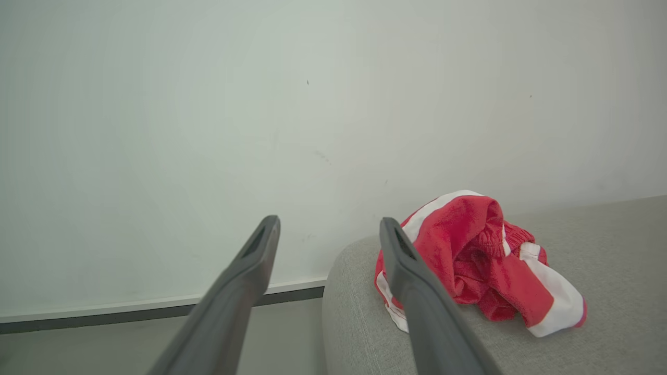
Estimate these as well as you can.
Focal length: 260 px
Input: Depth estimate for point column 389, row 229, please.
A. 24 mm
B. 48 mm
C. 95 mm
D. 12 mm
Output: C.
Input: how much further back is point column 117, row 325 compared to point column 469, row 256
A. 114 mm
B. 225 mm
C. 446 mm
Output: C.
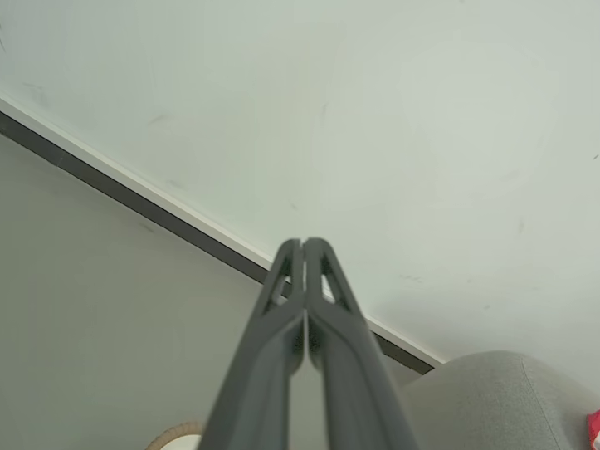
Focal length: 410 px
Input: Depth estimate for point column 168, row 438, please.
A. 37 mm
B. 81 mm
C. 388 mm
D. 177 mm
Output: C.
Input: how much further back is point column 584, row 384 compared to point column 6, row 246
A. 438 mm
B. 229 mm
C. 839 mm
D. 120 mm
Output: A.
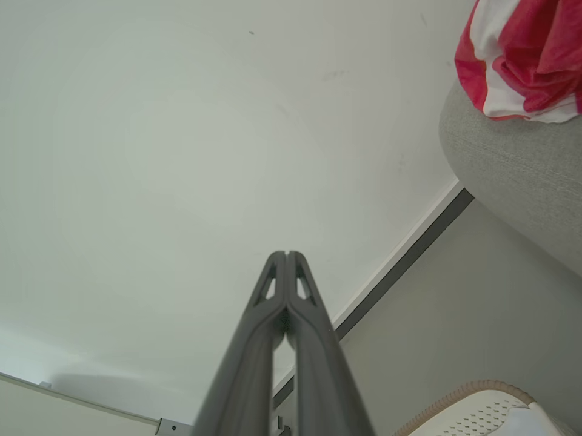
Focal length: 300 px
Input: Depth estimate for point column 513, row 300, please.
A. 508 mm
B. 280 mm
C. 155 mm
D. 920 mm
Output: A.
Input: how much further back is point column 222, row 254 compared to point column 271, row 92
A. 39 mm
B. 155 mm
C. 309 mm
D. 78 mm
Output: B.
